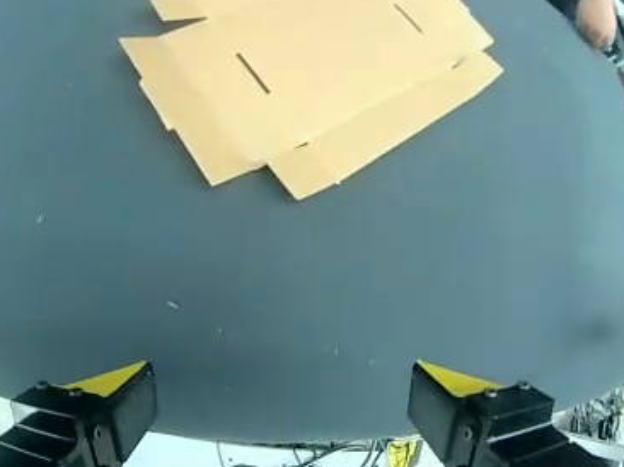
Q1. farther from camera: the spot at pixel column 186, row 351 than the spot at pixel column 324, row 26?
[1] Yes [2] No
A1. [2]

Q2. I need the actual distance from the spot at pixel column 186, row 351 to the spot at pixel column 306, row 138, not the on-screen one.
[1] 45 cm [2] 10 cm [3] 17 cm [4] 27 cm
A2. [3]

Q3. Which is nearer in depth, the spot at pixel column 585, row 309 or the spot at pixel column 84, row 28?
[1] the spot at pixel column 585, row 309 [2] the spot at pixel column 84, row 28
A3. [2]

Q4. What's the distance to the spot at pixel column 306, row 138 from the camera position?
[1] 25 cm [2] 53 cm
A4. [1]

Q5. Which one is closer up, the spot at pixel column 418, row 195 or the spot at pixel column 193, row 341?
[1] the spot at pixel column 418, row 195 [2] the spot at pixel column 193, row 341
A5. [2]

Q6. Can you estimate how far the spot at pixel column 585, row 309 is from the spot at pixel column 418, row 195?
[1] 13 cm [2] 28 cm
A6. [2]

